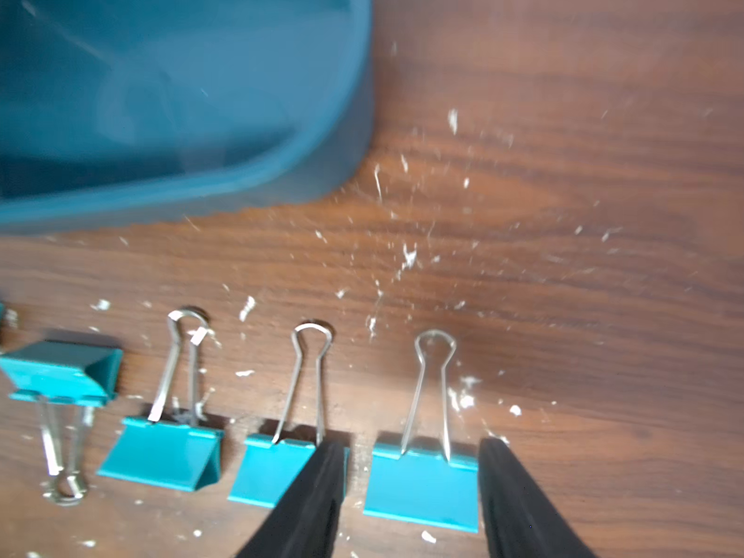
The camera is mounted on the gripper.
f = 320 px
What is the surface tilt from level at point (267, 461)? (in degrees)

38°.

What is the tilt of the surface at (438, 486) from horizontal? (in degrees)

39°.

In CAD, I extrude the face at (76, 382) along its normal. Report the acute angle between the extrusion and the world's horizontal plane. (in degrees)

55°.

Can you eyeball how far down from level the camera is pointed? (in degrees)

81°.

